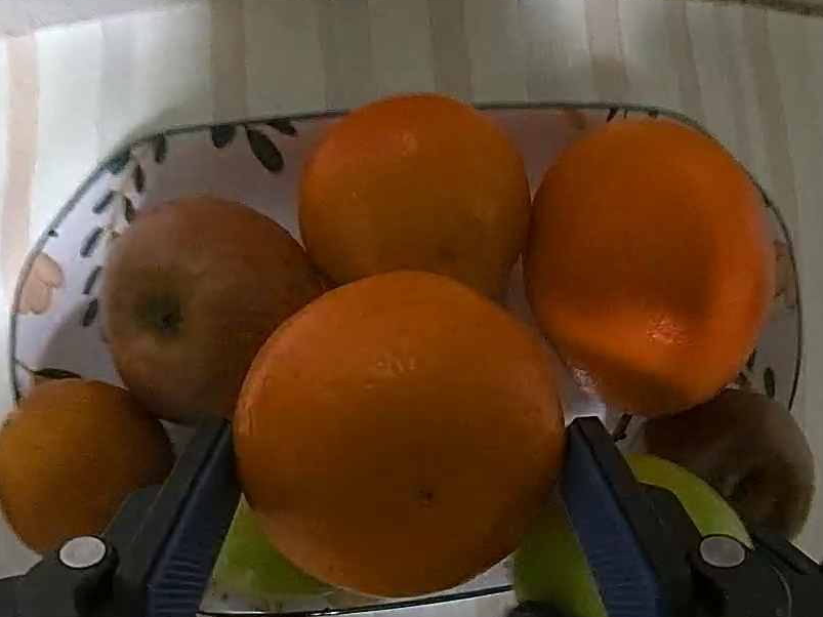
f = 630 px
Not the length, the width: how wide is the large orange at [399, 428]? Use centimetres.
5.9 cm
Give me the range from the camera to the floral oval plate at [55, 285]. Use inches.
7.1 in
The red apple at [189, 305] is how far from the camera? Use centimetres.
14.0 cm
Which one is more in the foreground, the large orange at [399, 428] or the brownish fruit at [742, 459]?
The large orange
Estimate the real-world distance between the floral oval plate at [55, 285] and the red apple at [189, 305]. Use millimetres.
72 mm
